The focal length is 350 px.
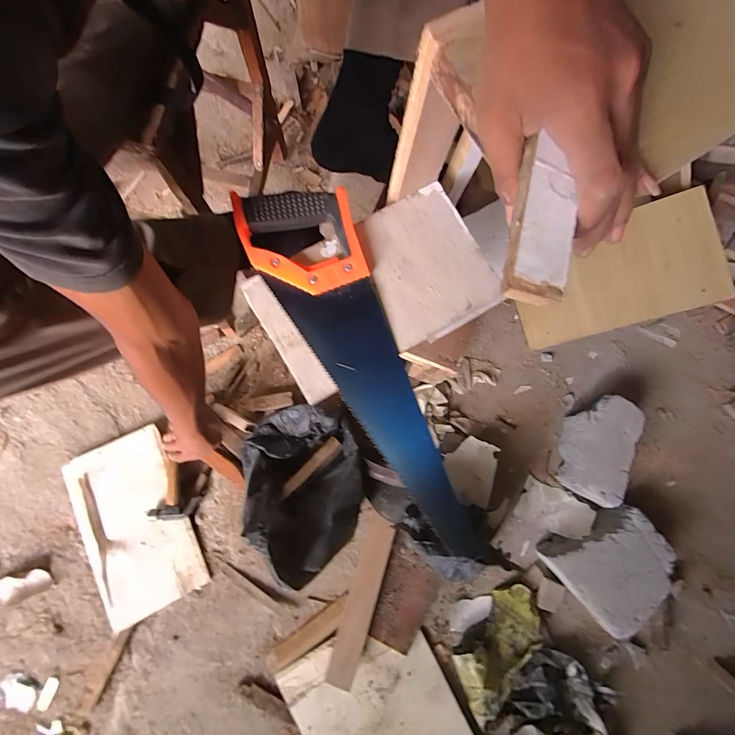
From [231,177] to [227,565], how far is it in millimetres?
773

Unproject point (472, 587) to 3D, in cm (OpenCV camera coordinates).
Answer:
(21.1, 44.1, 70.4)

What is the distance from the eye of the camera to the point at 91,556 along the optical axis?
2.203ft

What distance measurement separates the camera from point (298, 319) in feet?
1.223

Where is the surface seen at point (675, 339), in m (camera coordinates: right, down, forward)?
(0.703, -0.065, 0.805)

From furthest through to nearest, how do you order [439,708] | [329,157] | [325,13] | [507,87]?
[325,13]
[439,708]
[329,157]
[507,87]

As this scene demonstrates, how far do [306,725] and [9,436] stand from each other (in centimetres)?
82.7

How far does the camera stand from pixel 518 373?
779mm

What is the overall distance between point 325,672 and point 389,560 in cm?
22.6

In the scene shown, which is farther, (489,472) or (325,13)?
(325,13)

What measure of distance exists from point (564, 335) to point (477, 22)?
0.640 metres

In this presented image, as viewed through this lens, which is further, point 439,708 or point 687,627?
point 687,627

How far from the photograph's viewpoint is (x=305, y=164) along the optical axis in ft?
2.855

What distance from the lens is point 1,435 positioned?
744 mm

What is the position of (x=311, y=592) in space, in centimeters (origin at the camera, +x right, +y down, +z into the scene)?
(-10.9, 44.0, 68.9)

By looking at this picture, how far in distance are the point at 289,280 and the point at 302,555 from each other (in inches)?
17.26

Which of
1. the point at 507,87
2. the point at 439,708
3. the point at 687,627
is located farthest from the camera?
the point at 687,627

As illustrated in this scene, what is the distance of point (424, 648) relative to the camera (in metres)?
0.668

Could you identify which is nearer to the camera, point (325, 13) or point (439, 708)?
point (439, 708)

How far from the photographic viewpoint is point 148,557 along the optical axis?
27.11 inches

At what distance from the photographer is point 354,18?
0.442 metres

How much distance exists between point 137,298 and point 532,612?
2.715 feet

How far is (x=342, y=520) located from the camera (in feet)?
1.969
